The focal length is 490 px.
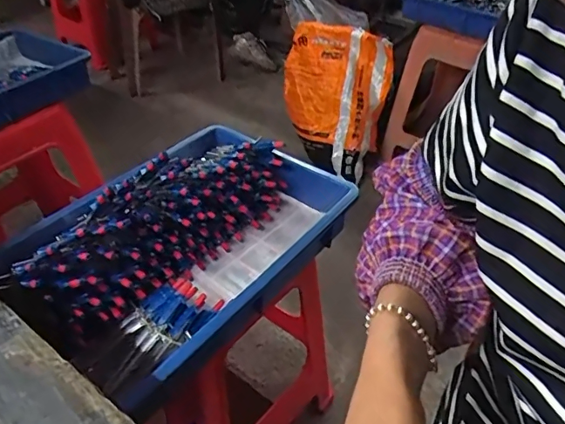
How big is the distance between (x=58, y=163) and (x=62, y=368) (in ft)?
2.610

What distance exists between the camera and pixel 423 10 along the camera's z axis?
131.9cm

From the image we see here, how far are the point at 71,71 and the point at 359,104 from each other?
81.3 cm

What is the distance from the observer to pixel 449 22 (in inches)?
52.51

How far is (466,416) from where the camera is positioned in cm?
37.7

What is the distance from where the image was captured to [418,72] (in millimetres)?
1402

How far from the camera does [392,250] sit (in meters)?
0.372

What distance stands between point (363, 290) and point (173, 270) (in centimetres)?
29.3

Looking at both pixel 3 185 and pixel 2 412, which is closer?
pixel 2 412

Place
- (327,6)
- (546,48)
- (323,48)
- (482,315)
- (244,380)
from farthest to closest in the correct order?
(327,6)
(323,48)
(244,380)
(482,315)
(546,48)

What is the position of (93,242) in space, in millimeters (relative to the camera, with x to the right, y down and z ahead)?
(-216, 34, 560)

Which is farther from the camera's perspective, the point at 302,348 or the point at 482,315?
the point at 302,348

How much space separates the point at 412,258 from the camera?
362mm

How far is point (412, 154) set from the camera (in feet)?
1.333

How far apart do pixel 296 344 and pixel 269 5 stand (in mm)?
1797

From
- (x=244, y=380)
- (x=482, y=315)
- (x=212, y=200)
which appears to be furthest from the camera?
(x=244, y=380)

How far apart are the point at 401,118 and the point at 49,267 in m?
1.198

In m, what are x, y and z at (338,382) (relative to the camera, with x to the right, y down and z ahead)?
(0.120, 0.363, 1.040)

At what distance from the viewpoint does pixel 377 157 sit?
4.942ft

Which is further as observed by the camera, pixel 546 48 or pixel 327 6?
pixel 327 6

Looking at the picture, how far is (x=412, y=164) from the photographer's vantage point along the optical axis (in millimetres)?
404

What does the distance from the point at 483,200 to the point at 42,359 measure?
337 millimetres

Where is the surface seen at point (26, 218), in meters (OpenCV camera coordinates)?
(-0.688, 0.018, 1.314)
